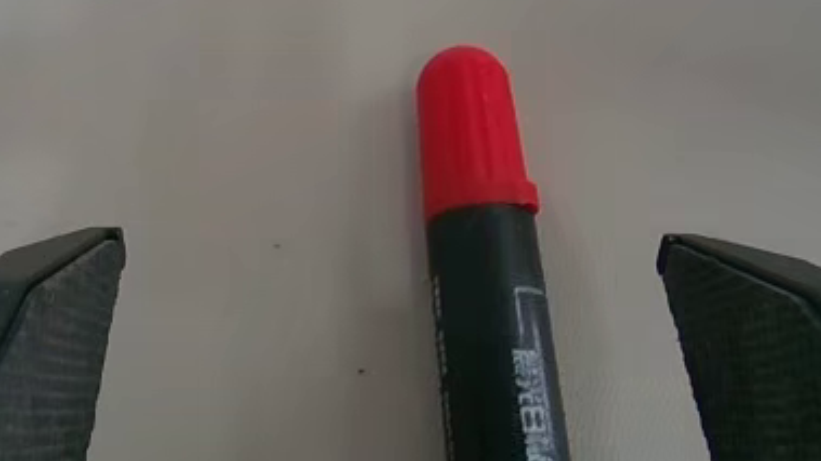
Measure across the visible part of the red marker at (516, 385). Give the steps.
Real span ~ 1.7 cm
Endpoints: (442, 392), (557, 382)
Apparent span = sqrt((557 - 442)**2 + (392 - 382)**2) = 115 px
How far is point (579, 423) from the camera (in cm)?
13.1
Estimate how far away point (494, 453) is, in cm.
12.3
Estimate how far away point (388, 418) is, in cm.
14.3
